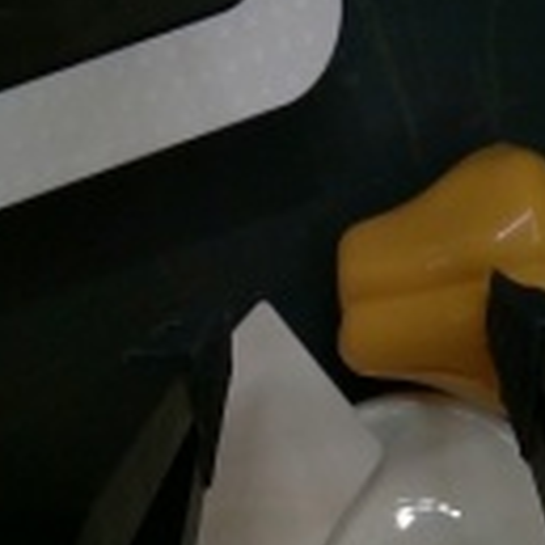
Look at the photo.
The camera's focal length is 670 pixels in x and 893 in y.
Compute the depth of the spot at x=141, y=65 in camera coordinates. (in inches) Digits only. 6.3
Please estimate how far the spot at x=424, y=331 lies from the spot at x=487, y=116. (in inches) Digits only. 2.2
Which has the lower depth value, the spot at x=496, y=238 or the black worktop at x=40, y=340? spot at x=496, y=238
